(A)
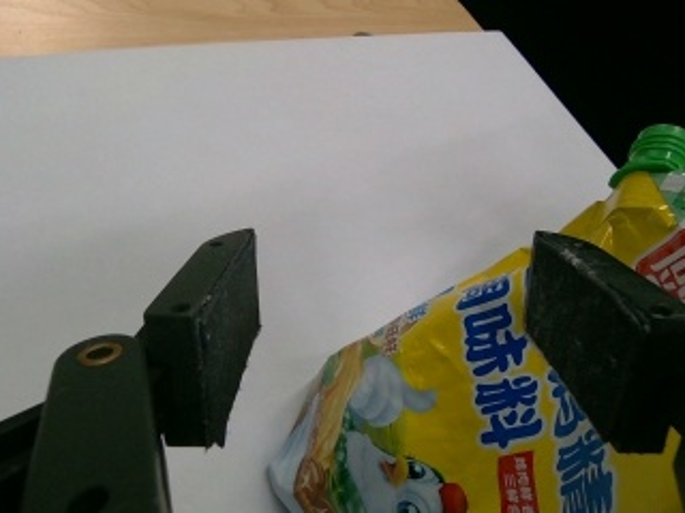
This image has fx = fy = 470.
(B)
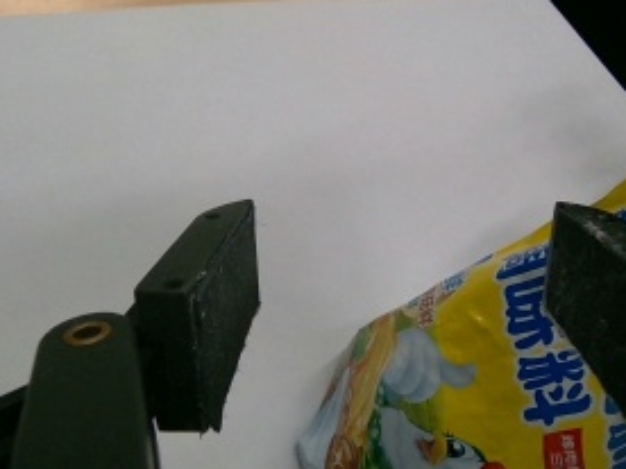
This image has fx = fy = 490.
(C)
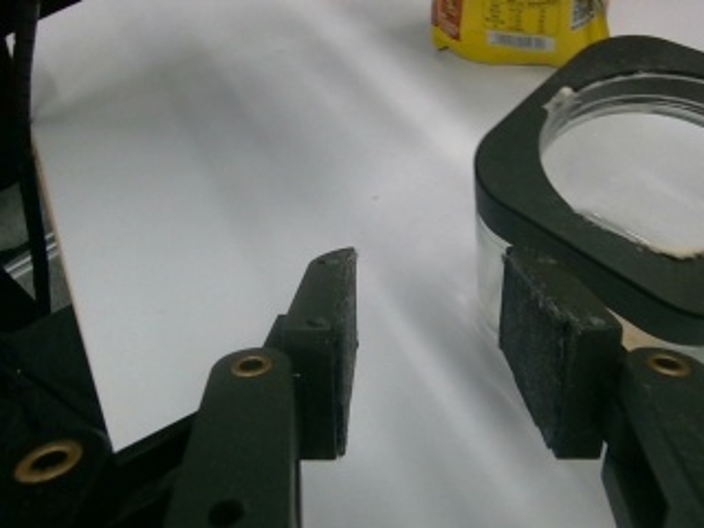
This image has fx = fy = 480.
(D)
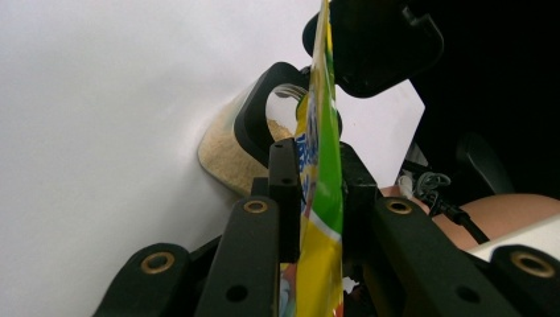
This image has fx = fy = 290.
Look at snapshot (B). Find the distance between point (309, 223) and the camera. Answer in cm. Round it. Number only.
29
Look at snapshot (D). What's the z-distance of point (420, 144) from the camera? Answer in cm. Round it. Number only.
149
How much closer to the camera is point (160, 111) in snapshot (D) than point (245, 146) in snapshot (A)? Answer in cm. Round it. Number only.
9
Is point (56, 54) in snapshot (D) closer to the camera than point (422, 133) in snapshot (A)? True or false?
True.
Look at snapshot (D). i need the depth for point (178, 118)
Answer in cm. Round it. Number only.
23
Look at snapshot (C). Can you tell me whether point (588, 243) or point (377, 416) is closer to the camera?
point (588, 243)
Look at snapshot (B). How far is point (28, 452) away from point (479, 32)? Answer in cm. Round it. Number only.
51
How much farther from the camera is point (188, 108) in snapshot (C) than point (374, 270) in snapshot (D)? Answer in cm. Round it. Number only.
22
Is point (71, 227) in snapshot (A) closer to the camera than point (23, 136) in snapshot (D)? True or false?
False.
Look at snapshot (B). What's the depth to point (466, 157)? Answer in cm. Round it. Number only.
37
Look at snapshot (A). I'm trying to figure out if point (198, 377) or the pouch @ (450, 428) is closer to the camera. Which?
point (198, 377)
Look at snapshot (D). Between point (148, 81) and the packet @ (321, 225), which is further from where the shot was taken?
point (148, 81)
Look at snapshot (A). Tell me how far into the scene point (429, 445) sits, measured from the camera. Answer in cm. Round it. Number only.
14
